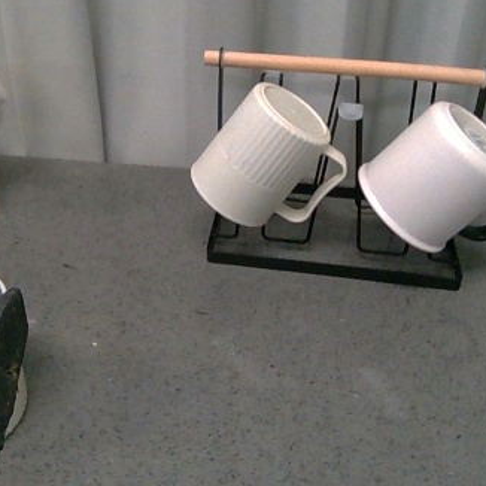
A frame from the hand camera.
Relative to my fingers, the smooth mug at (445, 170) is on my right.
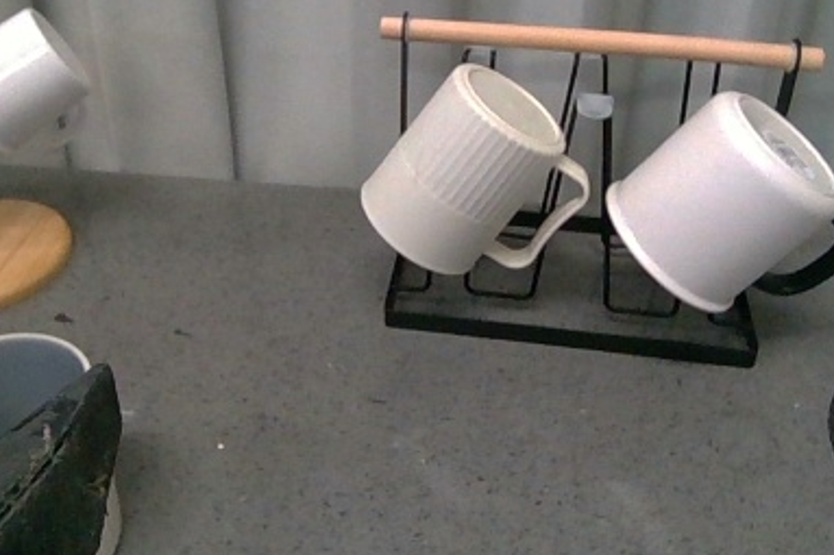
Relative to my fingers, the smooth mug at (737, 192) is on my right.
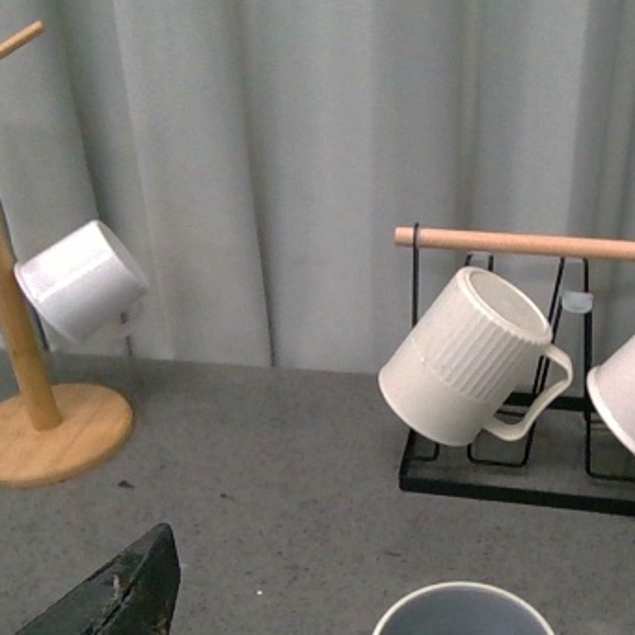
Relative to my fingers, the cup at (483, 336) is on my right.
